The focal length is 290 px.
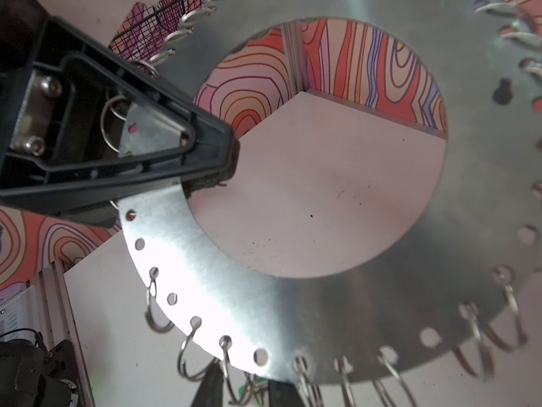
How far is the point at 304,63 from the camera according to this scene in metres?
0.783

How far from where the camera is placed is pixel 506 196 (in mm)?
84

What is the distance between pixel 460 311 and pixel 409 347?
0.051 feet

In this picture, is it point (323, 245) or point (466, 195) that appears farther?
point (323, 245)

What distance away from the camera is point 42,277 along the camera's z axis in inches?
22.05

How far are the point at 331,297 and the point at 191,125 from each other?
0.233 feet

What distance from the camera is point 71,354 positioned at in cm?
42.9

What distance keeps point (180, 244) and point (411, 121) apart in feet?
2.131

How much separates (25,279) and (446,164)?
2.495 ft

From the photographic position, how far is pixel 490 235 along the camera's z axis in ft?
0.270

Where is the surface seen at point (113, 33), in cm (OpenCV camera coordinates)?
(-8.4, -8.4, 14.7)

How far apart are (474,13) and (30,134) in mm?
150

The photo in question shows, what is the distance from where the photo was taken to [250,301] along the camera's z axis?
0.088 m

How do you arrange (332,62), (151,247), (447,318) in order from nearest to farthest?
(447,318)
(151,247)
(332,62)

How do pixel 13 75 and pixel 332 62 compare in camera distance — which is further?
pixel 332 62

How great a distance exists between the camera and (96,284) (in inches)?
20.56

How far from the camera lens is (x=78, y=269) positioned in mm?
557

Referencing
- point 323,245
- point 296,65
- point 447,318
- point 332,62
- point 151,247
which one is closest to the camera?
point 447,318

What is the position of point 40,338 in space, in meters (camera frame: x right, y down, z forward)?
(-0.370, 0.202, 0.418)

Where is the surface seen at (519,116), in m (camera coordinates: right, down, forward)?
(0.067, -0.022, 0.088)

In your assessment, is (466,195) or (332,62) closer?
(466,195)

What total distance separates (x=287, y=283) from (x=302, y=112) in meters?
0.693

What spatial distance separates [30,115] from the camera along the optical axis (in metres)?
0.094
